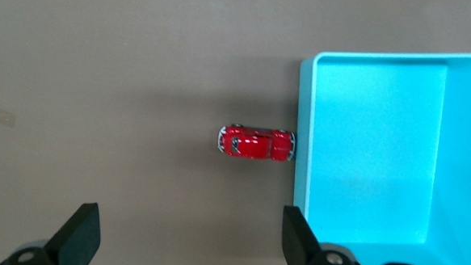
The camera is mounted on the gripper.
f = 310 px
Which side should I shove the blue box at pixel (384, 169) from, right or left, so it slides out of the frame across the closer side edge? left
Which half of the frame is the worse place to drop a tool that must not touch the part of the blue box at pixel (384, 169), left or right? right
